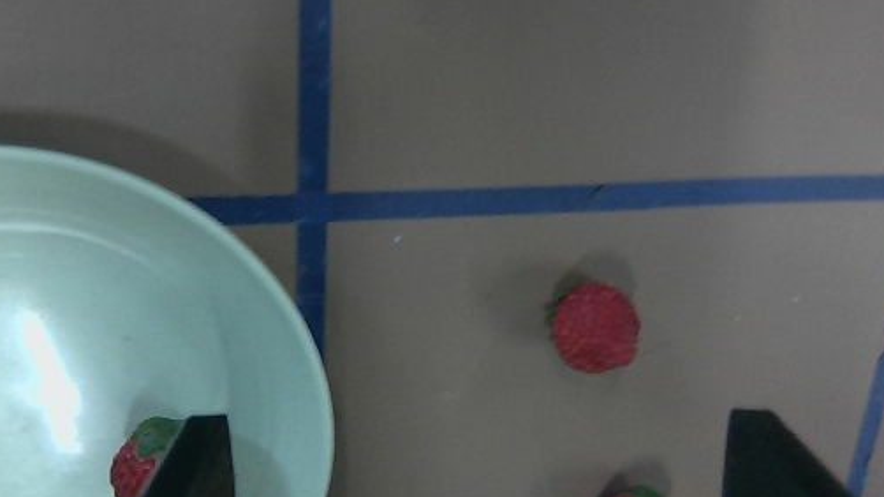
Looking at the gripper, is the plate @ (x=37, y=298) off to its left or its right?
Answer: left
